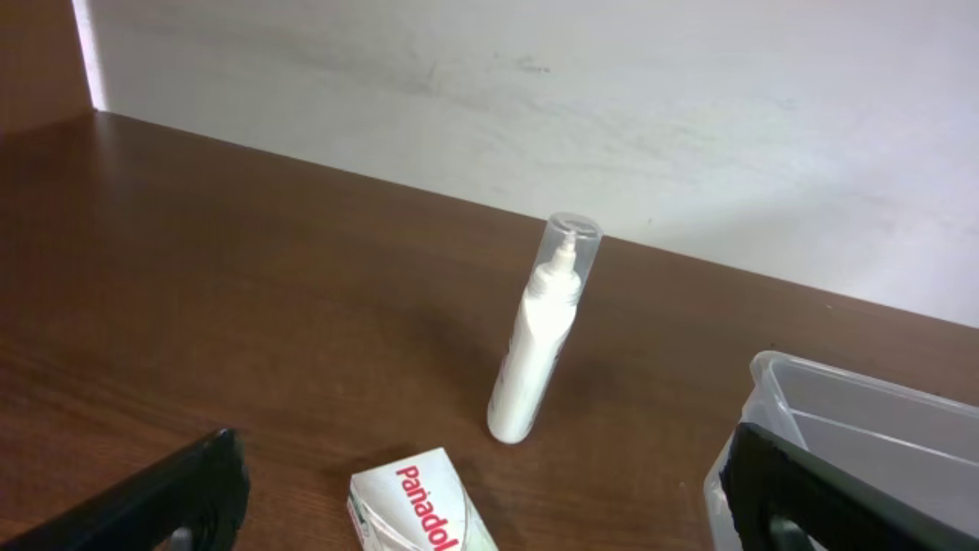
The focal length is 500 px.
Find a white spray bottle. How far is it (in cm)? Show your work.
Pixel: (572, 234)
Opposite edges: (516, 320), (565, 336)
Span in the image = √((565 - 516)² + (336 - 320)²) = 52 px
Physical span ≈ 2.8 cm
Depth = focal length · physical span / span in the image = 500 · 2.8 / 52 = 26.9 cm
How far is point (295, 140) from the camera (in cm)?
62.6
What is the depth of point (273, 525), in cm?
23.7
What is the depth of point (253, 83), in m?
0.600
